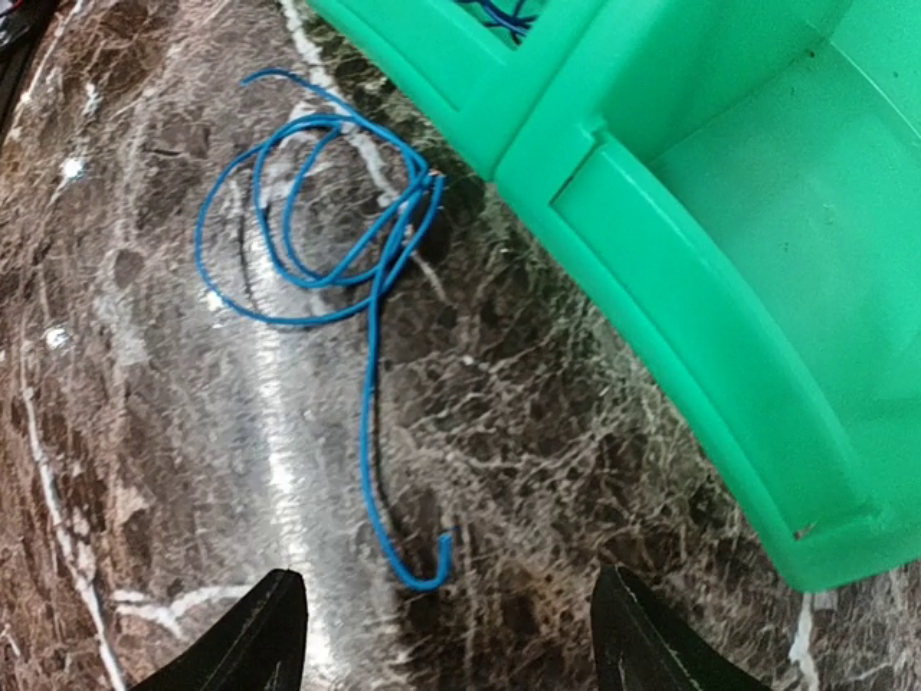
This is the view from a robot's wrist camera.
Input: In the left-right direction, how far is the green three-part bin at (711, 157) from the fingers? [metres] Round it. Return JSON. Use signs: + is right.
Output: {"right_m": 0.08}
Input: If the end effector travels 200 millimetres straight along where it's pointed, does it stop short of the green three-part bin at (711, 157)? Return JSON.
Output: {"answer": false}
